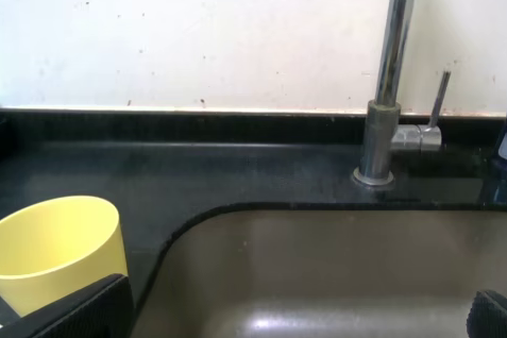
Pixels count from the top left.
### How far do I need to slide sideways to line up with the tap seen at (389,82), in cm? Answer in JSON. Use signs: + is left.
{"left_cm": -9.0}

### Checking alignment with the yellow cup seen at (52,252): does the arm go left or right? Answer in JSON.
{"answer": "left"}

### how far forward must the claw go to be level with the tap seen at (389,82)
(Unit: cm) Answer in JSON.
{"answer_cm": 31.1}

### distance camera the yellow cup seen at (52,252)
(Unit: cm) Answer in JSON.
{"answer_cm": 24.0}

